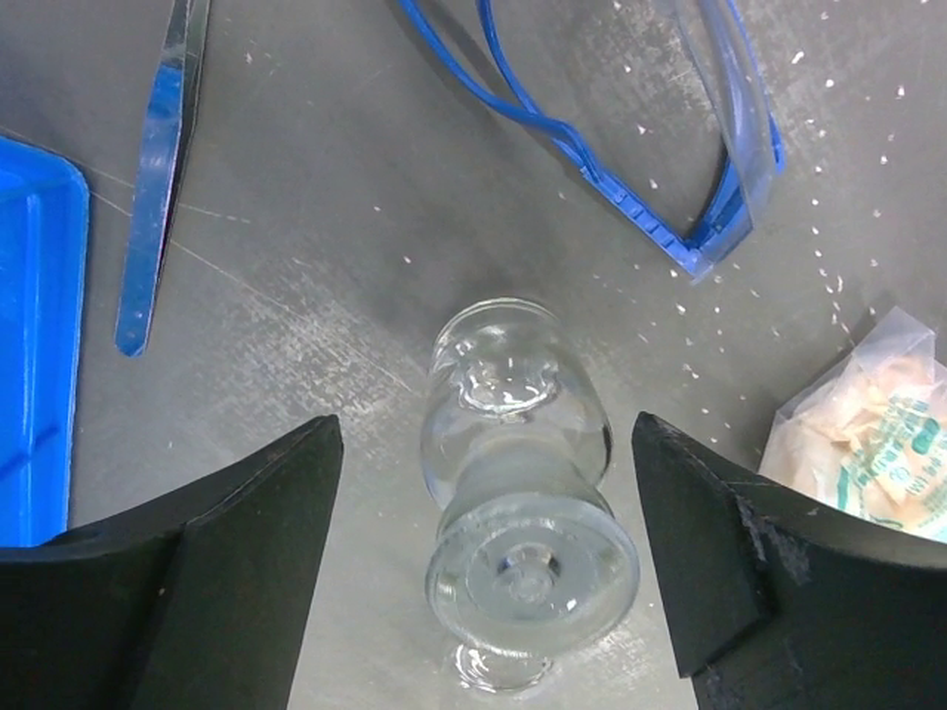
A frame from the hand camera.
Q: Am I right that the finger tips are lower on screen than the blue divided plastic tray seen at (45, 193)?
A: yes
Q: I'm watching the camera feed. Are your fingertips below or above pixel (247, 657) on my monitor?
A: above
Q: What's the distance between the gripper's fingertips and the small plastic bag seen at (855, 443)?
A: 4.7 inches
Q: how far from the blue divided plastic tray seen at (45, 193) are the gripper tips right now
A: 4.9 inches
